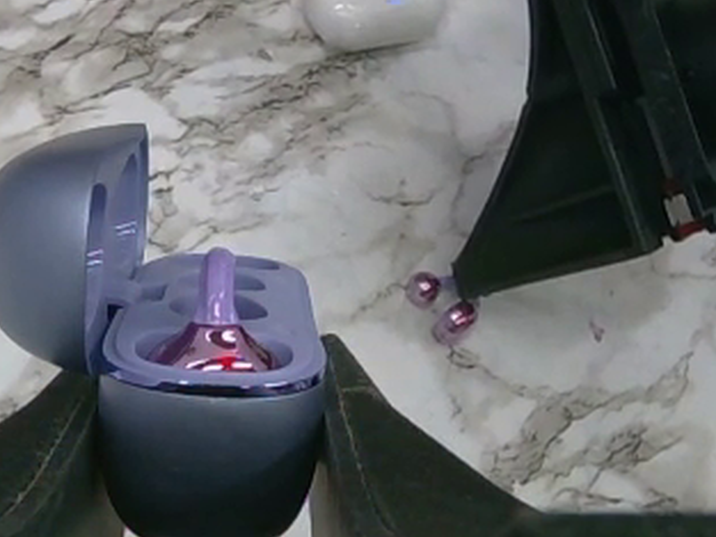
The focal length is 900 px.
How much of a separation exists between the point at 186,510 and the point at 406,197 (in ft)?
1.01

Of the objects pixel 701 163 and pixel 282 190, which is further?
pixel 282 190

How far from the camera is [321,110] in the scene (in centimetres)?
38.0

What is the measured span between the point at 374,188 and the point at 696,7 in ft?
0.46

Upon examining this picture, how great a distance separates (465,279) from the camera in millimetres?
345

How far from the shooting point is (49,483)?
0.08 metres

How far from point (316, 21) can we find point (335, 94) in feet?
0.11

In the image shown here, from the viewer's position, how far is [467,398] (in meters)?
0.35

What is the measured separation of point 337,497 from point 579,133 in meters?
0.25

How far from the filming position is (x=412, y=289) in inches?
14.18

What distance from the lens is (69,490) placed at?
8.2cm

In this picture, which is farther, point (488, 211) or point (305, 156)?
point (305, 156)

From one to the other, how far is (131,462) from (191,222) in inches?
9.85

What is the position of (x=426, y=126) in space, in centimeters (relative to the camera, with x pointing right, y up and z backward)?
(2.9, 6.3, -40.0)

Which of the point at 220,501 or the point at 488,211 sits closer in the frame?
the point at 220,501

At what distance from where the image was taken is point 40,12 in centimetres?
34.4

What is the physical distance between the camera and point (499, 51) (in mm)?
440

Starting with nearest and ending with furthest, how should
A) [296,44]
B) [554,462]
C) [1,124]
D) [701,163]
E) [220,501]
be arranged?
[220,501], [701,163], [1,124], [554,462], [296,44]

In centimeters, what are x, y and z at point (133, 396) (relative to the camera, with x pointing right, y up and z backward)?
(-2.5, -1.4, -9.9)

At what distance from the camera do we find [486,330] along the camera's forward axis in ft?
1.21

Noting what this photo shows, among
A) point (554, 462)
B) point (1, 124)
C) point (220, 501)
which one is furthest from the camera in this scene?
point (554, 462)

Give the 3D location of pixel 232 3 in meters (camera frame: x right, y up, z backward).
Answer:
(-0.055, 0.116, -0.385)

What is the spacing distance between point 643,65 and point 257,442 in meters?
0.23
